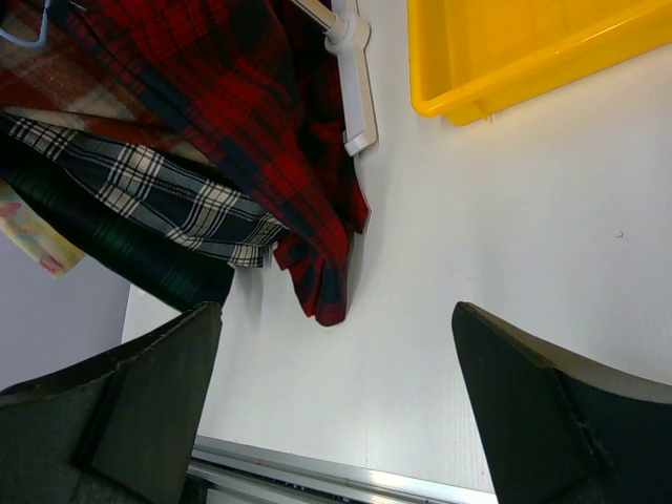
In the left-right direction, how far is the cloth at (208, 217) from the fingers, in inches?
left 5.6 inches

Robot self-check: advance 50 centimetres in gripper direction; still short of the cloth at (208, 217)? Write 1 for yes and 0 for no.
0

